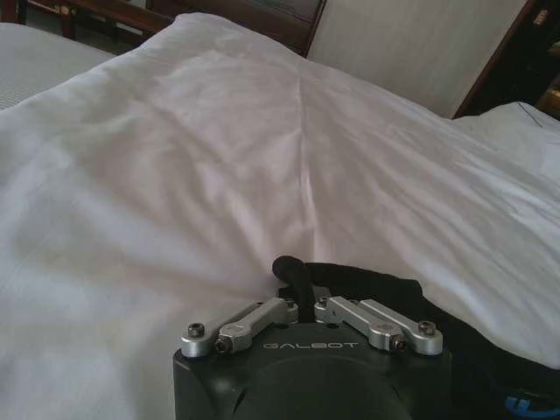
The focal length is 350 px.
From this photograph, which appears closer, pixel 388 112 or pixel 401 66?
pixel 388 112

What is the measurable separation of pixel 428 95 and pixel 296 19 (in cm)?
148.8

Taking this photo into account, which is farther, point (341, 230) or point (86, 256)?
point (341, 230)

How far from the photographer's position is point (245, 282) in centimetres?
21.3

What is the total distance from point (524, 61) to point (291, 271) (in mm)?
3503

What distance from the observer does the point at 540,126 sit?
1.05 metres

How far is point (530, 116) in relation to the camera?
1107 mm

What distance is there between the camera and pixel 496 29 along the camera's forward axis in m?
2.86

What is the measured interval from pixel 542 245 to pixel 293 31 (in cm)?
238.2

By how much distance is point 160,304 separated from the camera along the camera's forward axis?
0.600 feet

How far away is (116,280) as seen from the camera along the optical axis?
0.19 metres

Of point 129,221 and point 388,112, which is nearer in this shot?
point 129,221

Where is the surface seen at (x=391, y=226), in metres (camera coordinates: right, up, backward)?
(0.112, -0.012, -0.354)

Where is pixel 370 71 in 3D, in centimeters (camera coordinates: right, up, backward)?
(77.8, 126.5, -303.2)

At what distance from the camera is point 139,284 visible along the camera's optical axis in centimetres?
18.8

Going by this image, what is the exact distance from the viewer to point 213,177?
310 mm

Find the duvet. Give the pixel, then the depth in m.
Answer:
[220,175], 0.316 m

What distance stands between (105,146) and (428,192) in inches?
15.58
